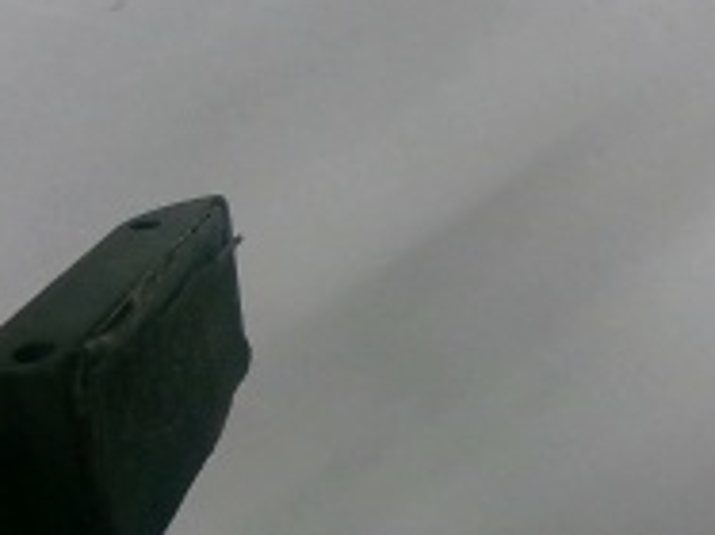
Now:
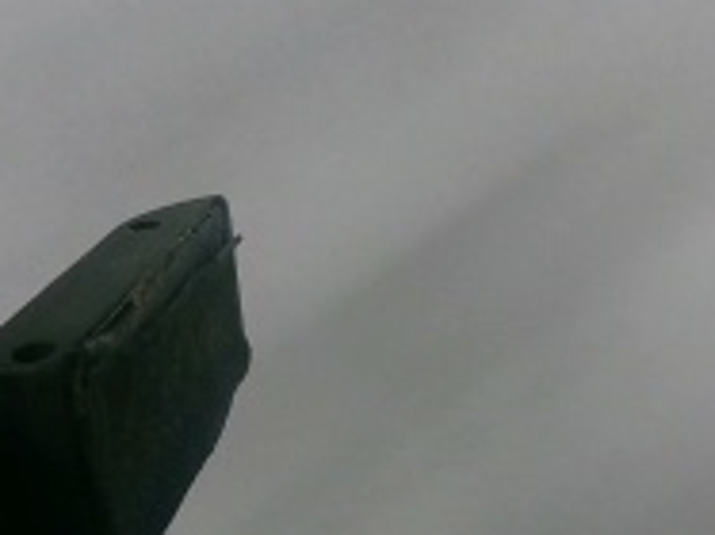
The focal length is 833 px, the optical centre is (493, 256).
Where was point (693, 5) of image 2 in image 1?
[683, 135]
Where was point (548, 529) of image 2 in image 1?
out of view
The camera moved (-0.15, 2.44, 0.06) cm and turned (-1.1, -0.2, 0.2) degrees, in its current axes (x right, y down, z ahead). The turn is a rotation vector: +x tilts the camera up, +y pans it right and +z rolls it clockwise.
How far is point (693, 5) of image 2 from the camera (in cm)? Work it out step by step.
Same point in image 1: (683, 135)
Lens distortion: small
Without the rotation = (683, 135) rotated by (1.1, 0.2, -0.2) degrees = (686, 118)
Disparity in y = 118 − 5 = 113 px
Pixels from centre = 118 − 256 = -138 px
Depth = (focal length × move down − pixels from centre × move ahead) ÷ disparity = (833 × 2.44 − (-138) × 0.06) ÷ 113 = (2032.52 − (-8.28)) ÷ 113 = 2040.8 ÷ 113 = 18.1 cm
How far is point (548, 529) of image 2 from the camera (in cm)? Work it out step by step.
Same point in image 1: out of view, so can't triangulate
Estimated depth ≈ 18.0 cm
